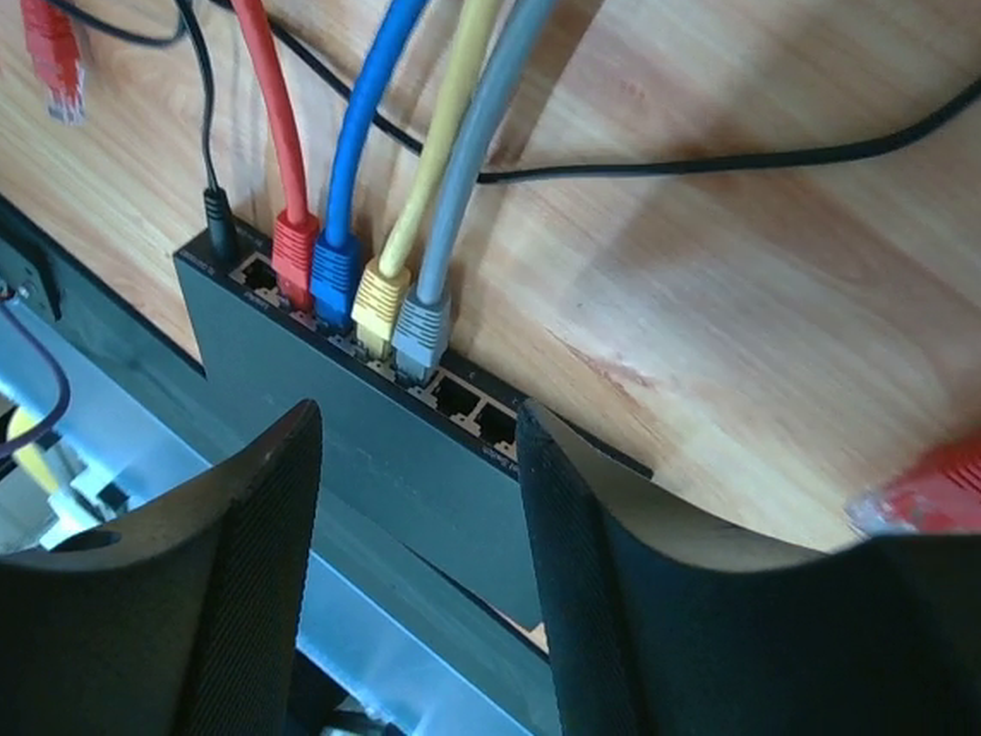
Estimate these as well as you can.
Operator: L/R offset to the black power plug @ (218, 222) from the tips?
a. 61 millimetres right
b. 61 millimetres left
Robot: b. 61 millimetres left
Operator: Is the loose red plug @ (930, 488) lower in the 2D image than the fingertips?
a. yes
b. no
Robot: a. yes
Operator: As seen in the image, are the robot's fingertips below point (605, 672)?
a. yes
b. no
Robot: b. no
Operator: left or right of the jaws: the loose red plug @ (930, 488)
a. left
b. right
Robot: b. right
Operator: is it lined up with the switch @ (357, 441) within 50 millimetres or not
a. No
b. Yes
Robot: a. No
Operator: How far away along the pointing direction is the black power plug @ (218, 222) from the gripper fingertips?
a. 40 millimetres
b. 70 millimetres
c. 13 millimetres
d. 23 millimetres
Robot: b. 70 millimetres
